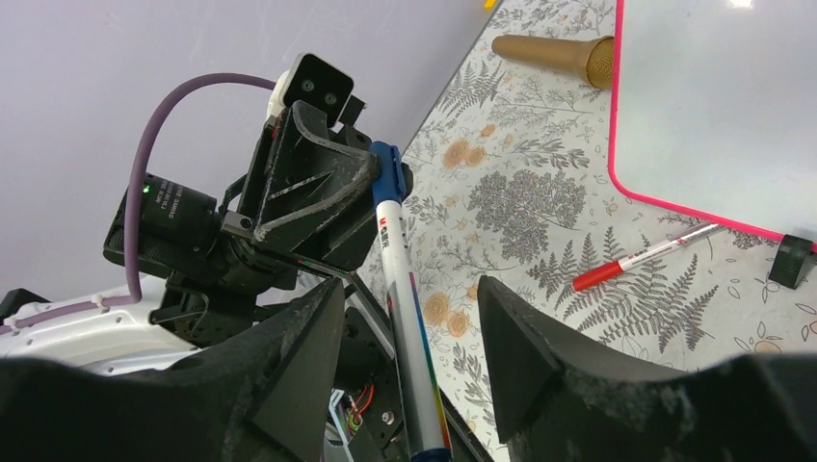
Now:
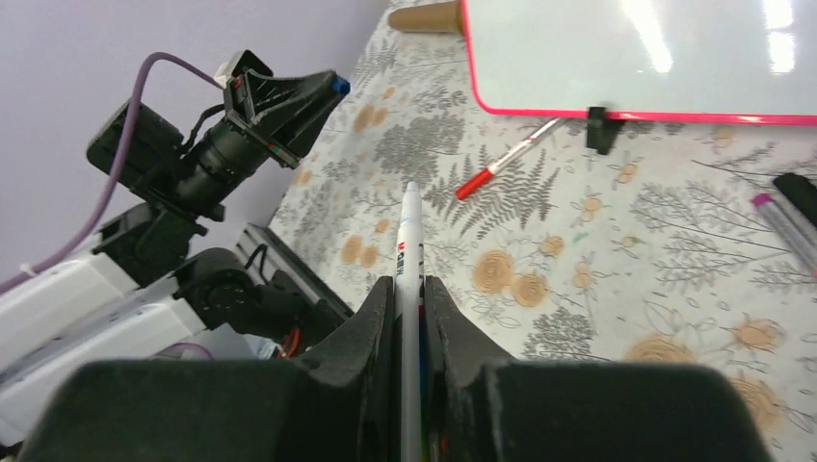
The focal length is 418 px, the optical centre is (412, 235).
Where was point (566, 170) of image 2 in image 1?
[727, 292]
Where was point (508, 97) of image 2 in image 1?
[655, 184]
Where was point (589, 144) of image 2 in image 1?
[773, 274]
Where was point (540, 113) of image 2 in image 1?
[700, 215]
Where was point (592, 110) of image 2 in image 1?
[789, 238]
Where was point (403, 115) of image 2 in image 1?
[505, 162]
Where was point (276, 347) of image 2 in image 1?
[344, 397]
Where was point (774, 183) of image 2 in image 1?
out of view
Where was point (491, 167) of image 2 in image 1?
[624, 263]
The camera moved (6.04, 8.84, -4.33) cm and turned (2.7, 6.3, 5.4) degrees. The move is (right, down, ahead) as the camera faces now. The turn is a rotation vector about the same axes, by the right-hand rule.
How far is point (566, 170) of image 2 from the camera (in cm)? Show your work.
Same point in image 1: (727, 292)
Lens distortion: small
With the camera's turn undone = (727, 292) rotated by (-2.7, -6.3, -5.4) degrees = (666, 281)
Shift in y = 281 - 170 = 111 px
Pixels from centre = 281 - 235 = 46 px
Depth = (focal length · move down - pixels from centre · move ahead) / shift = (418 · 8.84 - 46 · (-4.33)) / 111 = (3695.12 - (-199.18)) / 111 = 3894.3 / 111 = 35.1 cm
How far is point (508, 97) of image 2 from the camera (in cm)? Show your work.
Same point in image 1: (655, 184)
Lens distortion: small
With the camera's turn undone = (655, 184) rotated by (-2.7, -6.3, -5.4) degrees = (591, 187)
Shift in y = 187 - 97 = 90 px
Pixels from centre = 187 - 235 = -48 px
Depth = (focal length · move down - pixels from centre · move ahead) / shift = (418 · 8.84 - (-48) · (-4.33)) / 90 = (3695.12 - 207.84) / 90 = 3487.28 / 90 = 38.7 cm
